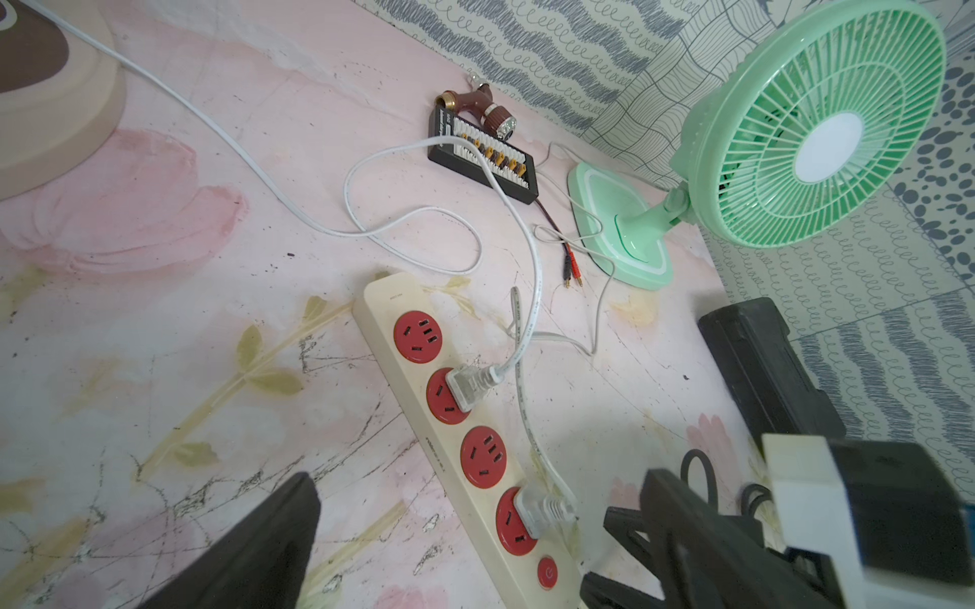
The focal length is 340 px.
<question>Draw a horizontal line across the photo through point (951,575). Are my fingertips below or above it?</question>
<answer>above</answer>
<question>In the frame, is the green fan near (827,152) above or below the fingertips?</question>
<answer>above</answer>
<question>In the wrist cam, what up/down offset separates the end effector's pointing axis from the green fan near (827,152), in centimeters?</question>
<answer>up: 5.5</answer>
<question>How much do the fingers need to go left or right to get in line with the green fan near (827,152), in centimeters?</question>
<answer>right: 33.6</answer>
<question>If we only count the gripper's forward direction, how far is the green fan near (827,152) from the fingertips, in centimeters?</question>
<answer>29.1</answer>
